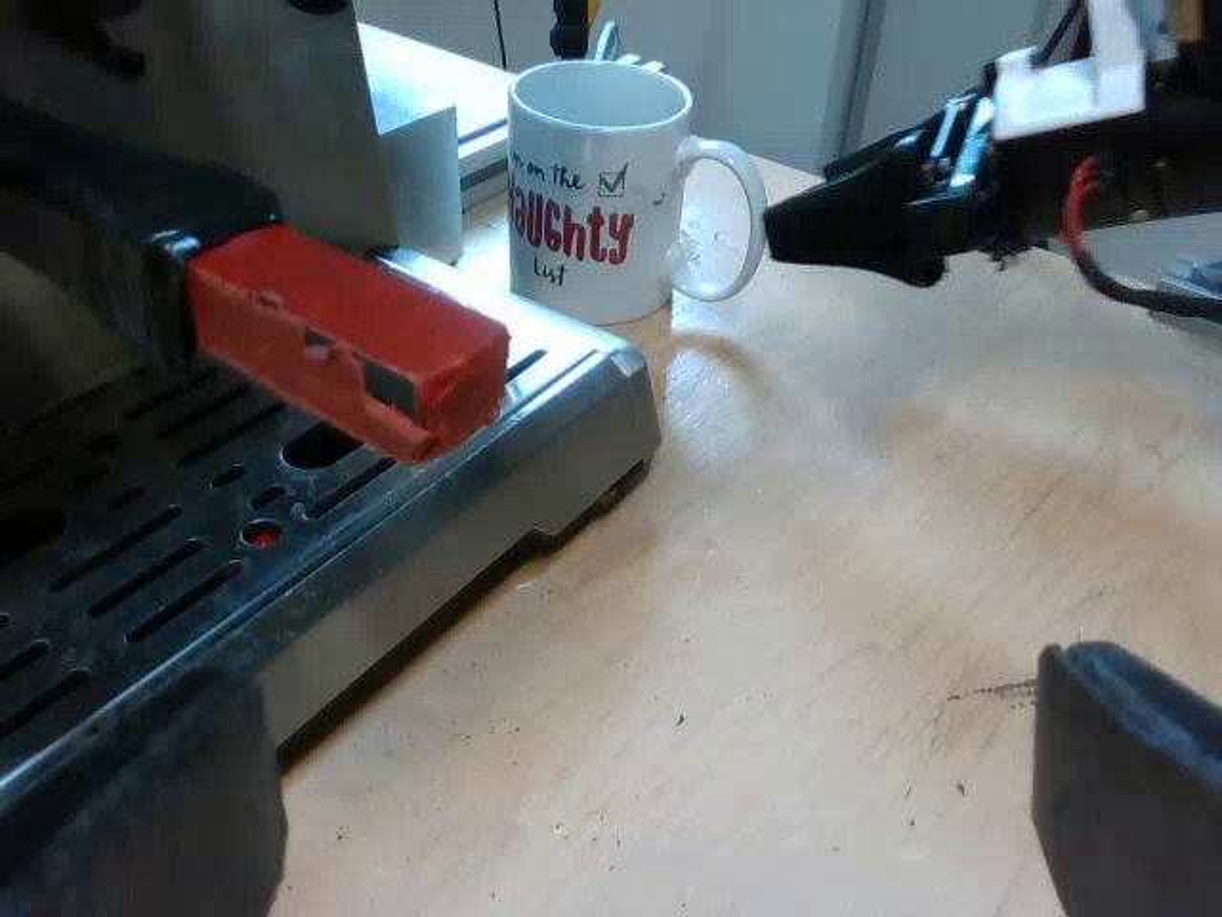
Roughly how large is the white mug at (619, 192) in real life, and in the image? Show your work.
Actual size ≈ 11.3 cm
Opposite edges: (510, 192), (764, 192)
Apparent size = 764 − 510 = 254 px
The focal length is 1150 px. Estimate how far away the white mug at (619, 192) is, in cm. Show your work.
Distance = focal length × actual size / apparent size = 1150 × 11.3 / 254 = 51.2 cm
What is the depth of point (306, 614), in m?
0.315
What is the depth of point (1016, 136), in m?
0.379
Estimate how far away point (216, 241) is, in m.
0.174
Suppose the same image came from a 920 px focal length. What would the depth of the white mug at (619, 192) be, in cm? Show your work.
Distance = focal length × actual size / apparent size = 920 × 11.3 / 254 = 40.9 cm
